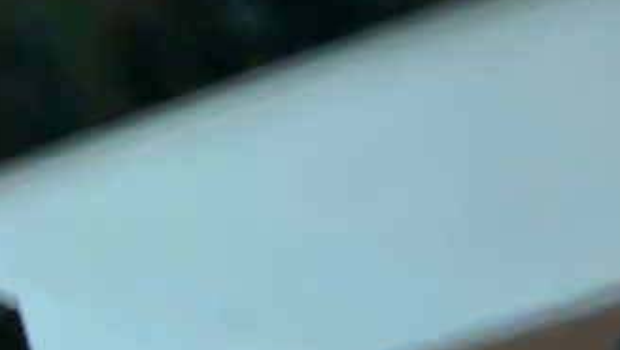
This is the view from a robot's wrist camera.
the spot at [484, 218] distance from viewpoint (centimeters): 65.9
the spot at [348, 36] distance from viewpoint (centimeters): 60.2
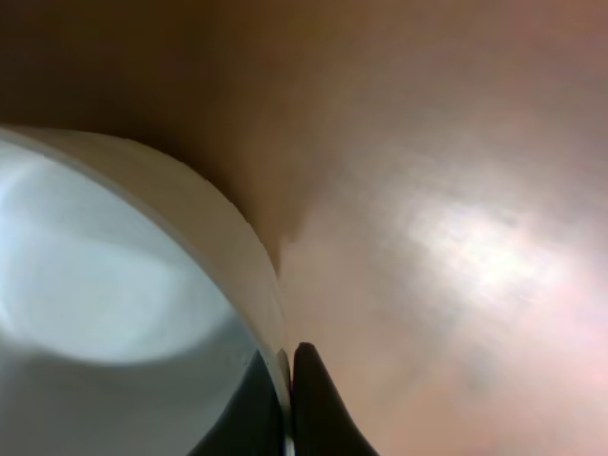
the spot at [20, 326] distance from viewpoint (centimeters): 13.1
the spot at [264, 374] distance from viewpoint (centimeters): 7.5
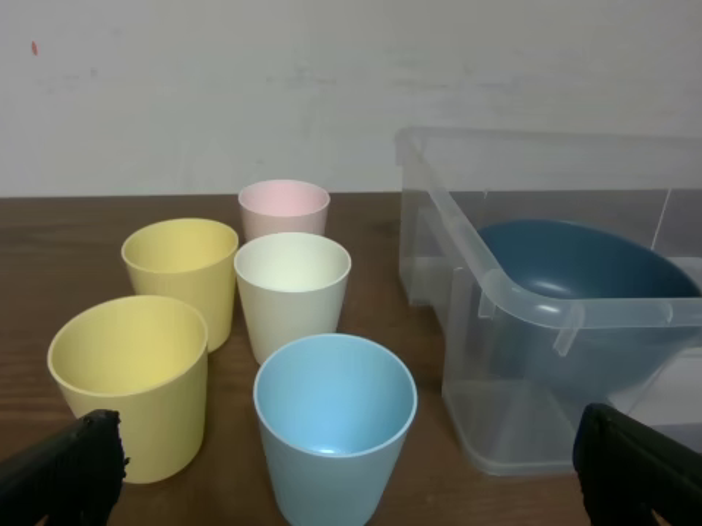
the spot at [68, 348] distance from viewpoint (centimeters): 23.6
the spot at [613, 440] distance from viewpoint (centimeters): 8.3
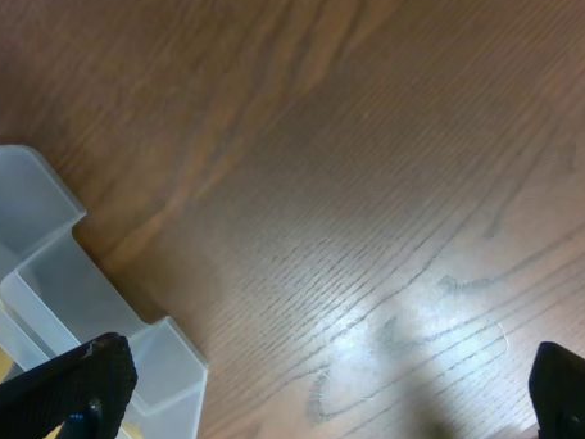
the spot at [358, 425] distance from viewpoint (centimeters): 37.4
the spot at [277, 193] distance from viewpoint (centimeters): 31.0
